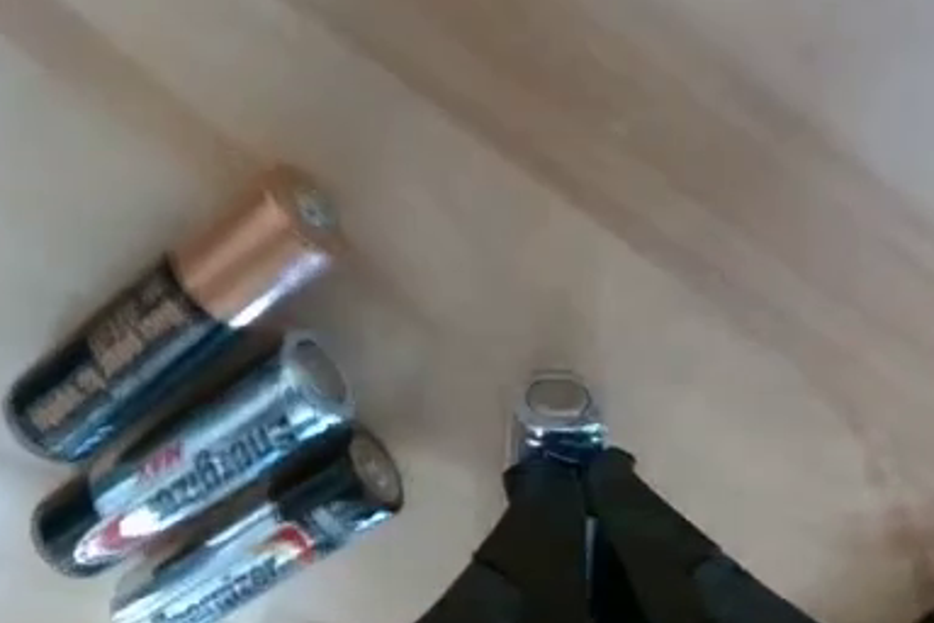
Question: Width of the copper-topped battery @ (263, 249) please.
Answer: ~1.2 centimetres

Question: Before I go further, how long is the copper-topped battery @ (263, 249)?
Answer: ~4.8 centimetres

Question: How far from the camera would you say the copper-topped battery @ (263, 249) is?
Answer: ~8.7 centimetres

